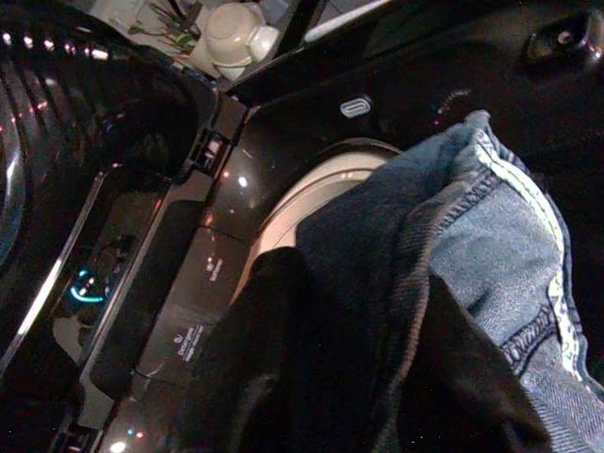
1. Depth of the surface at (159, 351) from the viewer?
46.2cm
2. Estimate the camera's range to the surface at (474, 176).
11.1cm
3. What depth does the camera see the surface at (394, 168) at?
12.8cm
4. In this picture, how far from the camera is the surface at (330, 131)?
46.5cm
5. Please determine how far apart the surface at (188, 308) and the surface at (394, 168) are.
41.7cm
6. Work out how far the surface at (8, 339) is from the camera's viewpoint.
41.2cm
